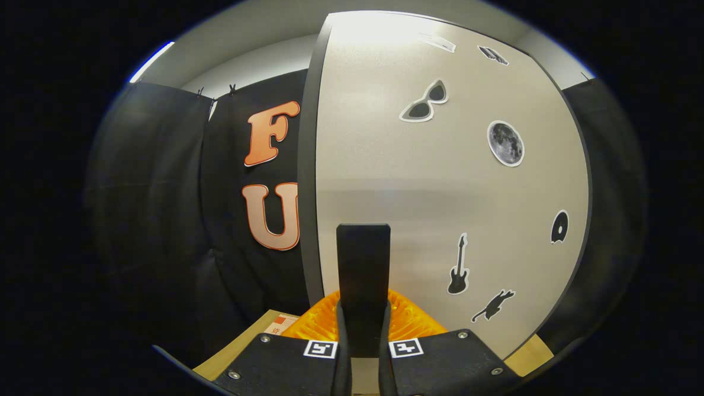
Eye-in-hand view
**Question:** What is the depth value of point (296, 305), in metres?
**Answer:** 0.697 metres.

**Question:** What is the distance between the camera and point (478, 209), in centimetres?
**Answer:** 13.2 centimetres.

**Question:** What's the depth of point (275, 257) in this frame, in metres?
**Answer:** 0.705 metres.

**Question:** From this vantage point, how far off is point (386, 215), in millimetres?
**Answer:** 140 millimetres.

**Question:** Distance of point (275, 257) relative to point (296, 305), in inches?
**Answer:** 10.7 inches.

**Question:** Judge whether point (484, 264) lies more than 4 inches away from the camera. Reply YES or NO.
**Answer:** YES.

